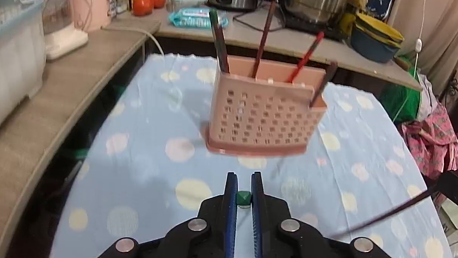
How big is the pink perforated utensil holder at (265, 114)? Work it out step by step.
Actual span ≈ 15.9 cm
Edges: (261, 155), (274, 61)
Span in the image = √((274 − 261)² + (155 − 61)²) = 95 px
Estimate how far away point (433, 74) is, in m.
1.115
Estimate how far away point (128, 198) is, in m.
0.290
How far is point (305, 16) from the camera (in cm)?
88.4
